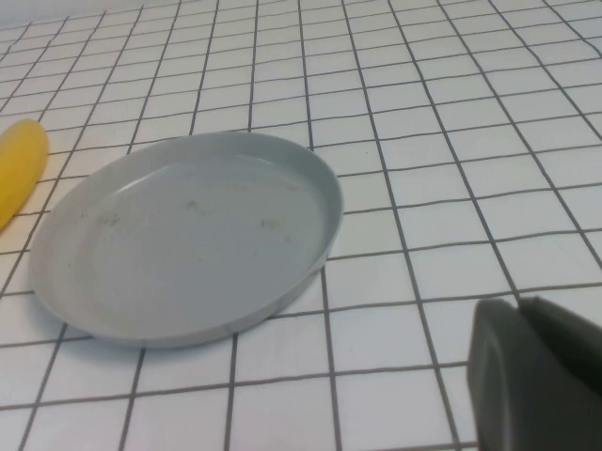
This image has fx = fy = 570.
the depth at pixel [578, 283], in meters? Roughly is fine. 0.29
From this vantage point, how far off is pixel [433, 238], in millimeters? 334
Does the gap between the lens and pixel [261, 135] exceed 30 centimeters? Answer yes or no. Yes
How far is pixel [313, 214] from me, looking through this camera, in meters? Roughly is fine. 0.36
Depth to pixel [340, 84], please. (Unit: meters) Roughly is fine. 0.48
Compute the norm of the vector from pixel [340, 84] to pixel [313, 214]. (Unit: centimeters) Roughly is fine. 17
